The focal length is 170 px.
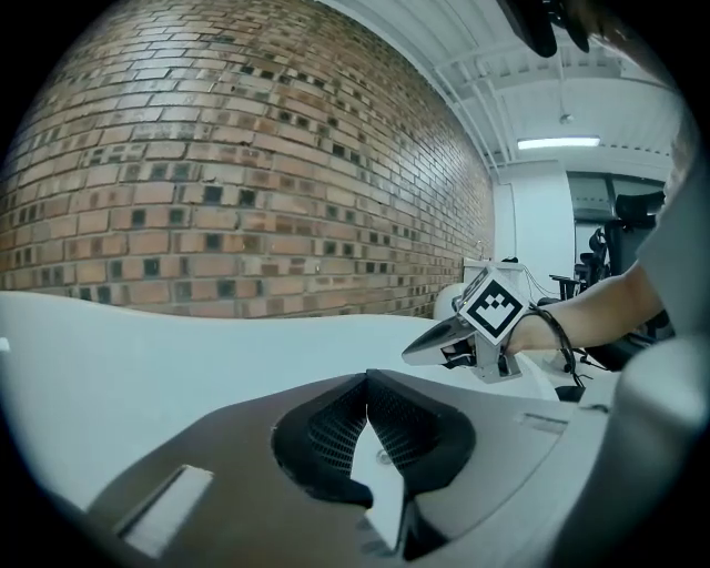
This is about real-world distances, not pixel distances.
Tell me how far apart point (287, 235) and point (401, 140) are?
2.518ft

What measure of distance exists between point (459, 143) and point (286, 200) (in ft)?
6.040

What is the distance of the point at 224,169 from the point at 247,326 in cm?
41.0

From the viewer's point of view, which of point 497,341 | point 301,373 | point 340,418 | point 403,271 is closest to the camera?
point 340,418

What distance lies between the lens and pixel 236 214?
13.85 inches

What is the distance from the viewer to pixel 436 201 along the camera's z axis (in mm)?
930

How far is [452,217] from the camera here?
43.15 inches

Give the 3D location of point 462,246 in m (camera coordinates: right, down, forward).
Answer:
(0.873, -0.329, 1.269)

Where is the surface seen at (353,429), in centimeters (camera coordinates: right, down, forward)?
(-0.3, 9.0, 8.5)

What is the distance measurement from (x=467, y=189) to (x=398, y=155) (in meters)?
1.098

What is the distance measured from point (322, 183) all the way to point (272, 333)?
47.1 cm

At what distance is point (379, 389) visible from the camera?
87 mm

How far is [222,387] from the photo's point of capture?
304 mm

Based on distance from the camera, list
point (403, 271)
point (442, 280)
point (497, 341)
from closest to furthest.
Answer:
point (497, 341), point (403, 271), point (442, 280)

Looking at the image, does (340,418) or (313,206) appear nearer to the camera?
(340,418)

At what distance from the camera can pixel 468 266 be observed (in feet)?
4.218

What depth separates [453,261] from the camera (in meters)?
1.170

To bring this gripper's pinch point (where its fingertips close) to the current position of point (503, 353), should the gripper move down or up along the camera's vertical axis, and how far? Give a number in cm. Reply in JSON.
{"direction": "down", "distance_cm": 3.7}

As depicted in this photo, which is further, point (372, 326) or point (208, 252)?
point (372, 326)

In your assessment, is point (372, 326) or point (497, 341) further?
point (372, 326)

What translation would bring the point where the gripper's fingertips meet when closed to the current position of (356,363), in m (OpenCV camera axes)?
(-0.015, 0.219, 0.444)

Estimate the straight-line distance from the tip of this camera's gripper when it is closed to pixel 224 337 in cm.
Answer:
39.8

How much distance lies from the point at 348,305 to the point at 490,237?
2.638 meters

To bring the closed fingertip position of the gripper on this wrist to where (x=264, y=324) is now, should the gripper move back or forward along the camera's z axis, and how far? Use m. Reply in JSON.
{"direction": "forward", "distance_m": 0.284}

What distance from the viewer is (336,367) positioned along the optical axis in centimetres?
51.0

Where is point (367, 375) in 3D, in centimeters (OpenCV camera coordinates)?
(0.6, 5.7, 9.8)

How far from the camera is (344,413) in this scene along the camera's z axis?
0.078 meters
